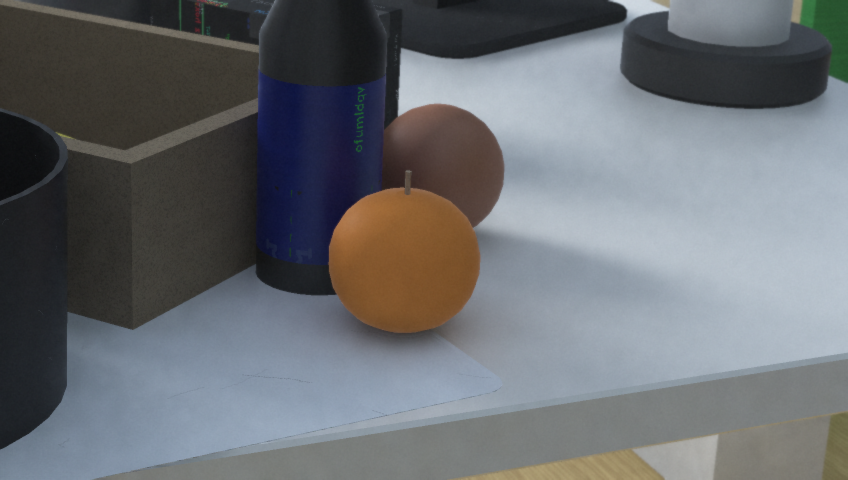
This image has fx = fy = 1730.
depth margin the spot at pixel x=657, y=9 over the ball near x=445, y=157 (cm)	56.0
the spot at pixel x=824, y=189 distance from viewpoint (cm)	97.3
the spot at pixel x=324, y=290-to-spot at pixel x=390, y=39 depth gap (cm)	22.8
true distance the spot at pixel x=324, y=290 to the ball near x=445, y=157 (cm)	9.3
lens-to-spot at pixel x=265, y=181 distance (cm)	78.3
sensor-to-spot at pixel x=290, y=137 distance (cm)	76.6
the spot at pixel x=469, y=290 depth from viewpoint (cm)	74.1
